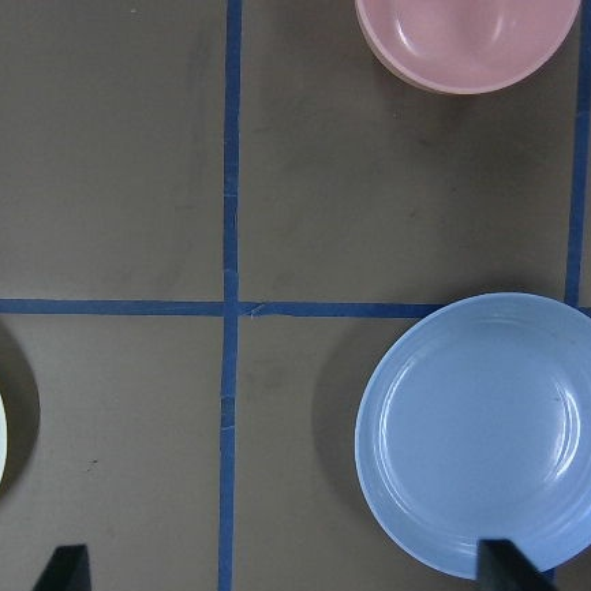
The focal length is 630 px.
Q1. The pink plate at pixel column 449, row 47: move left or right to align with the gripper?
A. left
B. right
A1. A.

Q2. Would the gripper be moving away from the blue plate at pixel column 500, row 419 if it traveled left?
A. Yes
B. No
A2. A.

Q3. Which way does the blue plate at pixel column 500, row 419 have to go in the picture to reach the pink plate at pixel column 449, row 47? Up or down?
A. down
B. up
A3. B.

